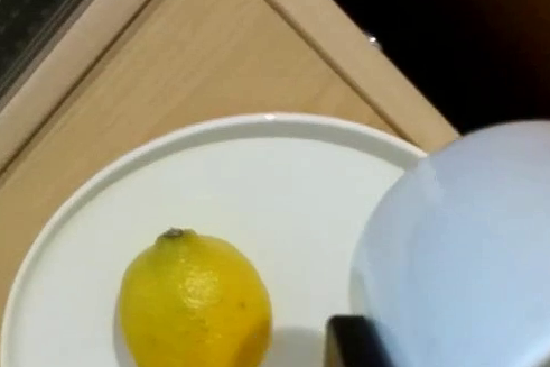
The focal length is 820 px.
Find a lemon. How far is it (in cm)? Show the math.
Position in the image: (196, 312)
Endpoints: (128, 345), (259, 277)
Size in the image = √((259 - 128)² + (345 - 277)²) = 148 px
Real size ≈ 6.5 cm
Depth = focal length × real size / size in the image = 820 × 6.5 / 148 = 36.0 cm
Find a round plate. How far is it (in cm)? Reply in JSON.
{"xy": [270, 181], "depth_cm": 37.4}
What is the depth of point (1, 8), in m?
1.037
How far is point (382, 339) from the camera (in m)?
0.157
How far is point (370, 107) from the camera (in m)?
0.367
